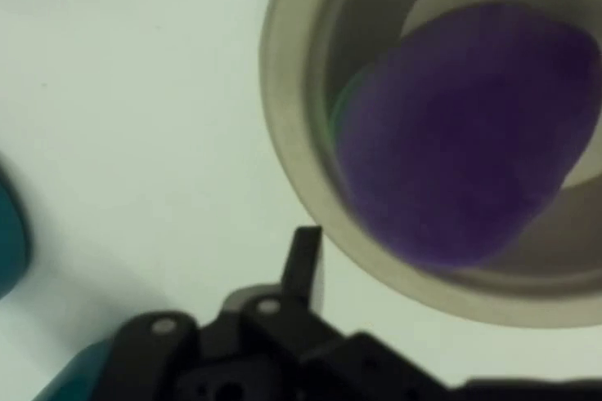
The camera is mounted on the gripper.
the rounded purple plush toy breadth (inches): 2
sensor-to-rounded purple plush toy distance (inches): 6
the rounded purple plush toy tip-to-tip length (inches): 3
